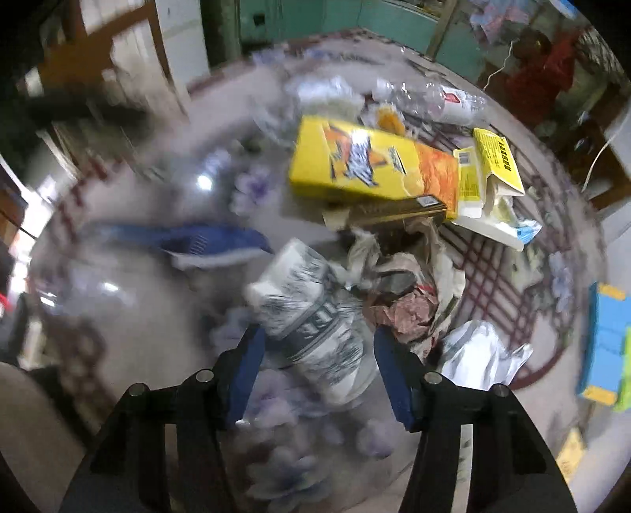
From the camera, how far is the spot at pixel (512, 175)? Around 6.1 in.
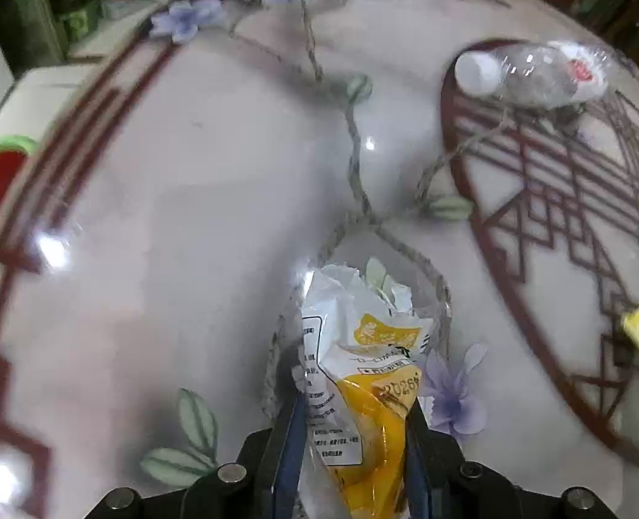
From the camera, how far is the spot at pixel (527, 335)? Around 6.6 in.
